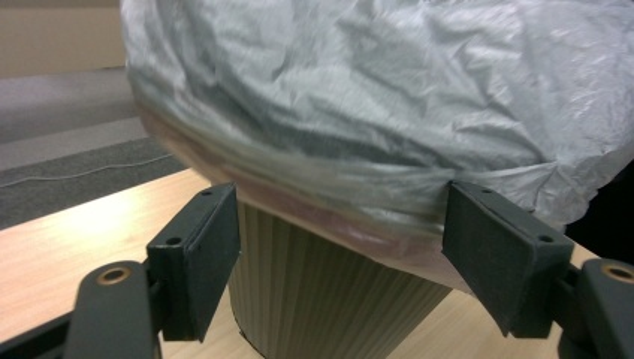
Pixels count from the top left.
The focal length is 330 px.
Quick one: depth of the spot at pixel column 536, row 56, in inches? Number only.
5.0
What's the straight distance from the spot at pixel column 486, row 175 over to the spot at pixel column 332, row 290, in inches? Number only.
4.1
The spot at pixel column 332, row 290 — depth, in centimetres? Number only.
18.4
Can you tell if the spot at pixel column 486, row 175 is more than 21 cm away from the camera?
no
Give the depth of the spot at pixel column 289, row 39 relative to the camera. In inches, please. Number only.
4.7
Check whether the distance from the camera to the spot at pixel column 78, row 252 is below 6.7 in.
no
